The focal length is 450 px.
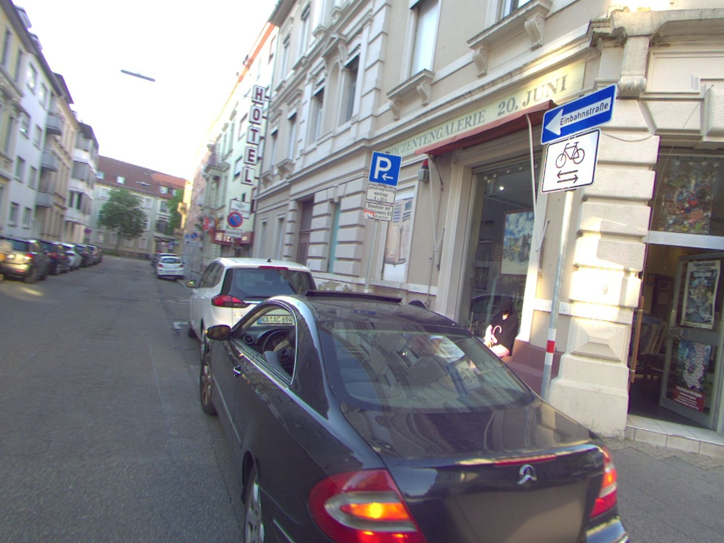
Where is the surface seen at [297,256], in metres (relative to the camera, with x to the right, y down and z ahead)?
(-2.32, -0.54, 16.51)

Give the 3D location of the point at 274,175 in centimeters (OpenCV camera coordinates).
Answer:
(-391, -414, 2037)

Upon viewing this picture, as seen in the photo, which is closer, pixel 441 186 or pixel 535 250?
pixel 535 250

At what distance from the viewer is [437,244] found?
819 cm

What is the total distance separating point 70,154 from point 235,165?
23.1m

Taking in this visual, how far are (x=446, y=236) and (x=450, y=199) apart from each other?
650mm

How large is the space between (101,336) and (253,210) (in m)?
17.6

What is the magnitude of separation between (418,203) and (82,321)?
7263 mm

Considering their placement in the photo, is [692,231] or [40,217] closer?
[692,231]

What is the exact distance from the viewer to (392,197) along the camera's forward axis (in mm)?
6268

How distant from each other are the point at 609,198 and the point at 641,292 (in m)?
1.14

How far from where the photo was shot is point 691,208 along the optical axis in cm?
563

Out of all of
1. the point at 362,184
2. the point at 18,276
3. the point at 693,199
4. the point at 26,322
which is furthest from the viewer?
the point at 18,276

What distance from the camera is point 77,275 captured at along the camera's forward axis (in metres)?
23.9

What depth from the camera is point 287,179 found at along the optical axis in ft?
55.7

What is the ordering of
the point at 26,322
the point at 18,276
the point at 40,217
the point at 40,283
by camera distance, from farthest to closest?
the point at 40,217, the point at 40,283, the point at 18,276, the point at 26,322

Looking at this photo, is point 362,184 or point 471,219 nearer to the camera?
point 471,219

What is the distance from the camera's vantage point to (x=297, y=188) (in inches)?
639

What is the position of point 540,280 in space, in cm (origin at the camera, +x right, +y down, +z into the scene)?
(243, 12, 596)

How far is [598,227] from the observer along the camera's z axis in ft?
17.2

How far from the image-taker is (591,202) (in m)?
5.32

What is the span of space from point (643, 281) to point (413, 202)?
5.09 meters

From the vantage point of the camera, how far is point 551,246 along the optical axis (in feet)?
19.3
